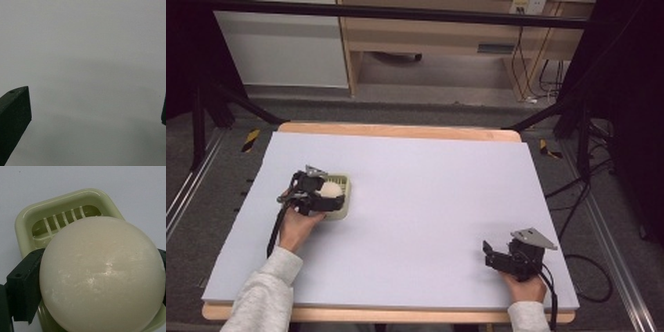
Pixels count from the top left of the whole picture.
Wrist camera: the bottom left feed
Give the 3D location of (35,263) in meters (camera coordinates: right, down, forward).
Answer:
(-0.025, 0.008, 0.077)

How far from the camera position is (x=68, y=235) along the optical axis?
7.6 cm

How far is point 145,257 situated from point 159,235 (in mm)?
98

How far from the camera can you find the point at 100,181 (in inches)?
7.25

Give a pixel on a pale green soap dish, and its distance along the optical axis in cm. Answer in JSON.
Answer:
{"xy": [40, 218], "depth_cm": 13.3}

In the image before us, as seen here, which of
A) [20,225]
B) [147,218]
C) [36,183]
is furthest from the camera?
[36,183]

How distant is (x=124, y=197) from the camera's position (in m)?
0.174

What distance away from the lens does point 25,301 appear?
6.7 centimetres

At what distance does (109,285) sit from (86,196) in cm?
9.6

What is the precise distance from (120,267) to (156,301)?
0.024 meters

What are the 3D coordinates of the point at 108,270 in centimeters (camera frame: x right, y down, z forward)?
(1.1, 0.9, 6.5)

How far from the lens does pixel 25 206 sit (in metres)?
0.167

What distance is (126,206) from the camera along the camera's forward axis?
168mm

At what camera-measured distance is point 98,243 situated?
0.070m

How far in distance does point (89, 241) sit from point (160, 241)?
0.356 feet

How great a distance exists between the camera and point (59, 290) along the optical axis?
0.065m

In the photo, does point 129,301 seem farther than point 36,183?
No

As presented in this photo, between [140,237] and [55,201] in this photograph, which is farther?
[55,201]
